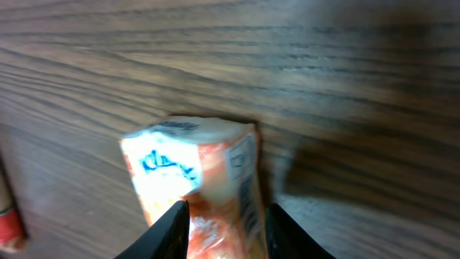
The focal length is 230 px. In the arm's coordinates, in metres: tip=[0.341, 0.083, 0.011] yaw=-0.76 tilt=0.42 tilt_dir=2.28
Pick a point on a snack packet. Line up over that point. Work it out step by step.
Snack packet: pixel (190, 155)
Going straight down, the gripper lands at: (227, 214)
Gap right in the image: about -0.013 m
Gap up in the image: about 0.027 m
Image right, in the arm's axes = (cos(yaw), sin(yaw)) = (cos(-0.76), sin(-0.76)) = (0.725, -0.689)
Image up, in the arm's axes = (-sin(yaw), cos(yaw)) = (0.689, 0.725)
Move = gap right * image right + gap up * image up = -0.013 * (0.725, -0.689) + 0.027 * (0.689, 0.725) = (0.009, 0.029) m
Goal = tip + move = (0.341, 0.083) + (0.009, 0.029) = (0.350, 0.112) m
Distance to move = sqrt(0.009^2 + 0.029^2) = 0.030 m
Lined up to begin with (within 0.02 m)? 0.030 >= 0.02, so no
